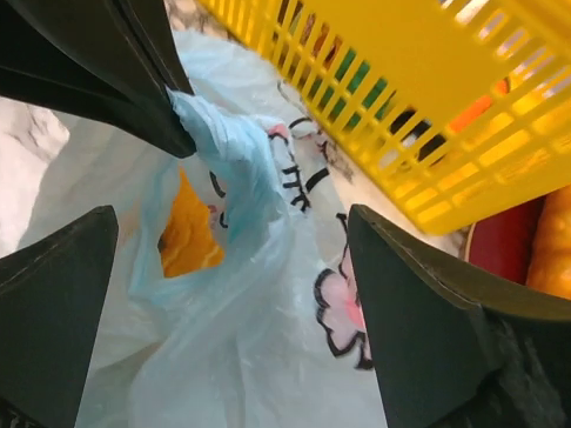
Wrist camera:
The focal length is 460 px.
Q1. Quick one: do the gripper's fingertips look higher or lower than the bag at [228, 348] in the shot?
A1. higher

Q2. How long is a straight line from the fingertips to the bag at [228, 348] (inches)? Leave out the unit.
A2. 2

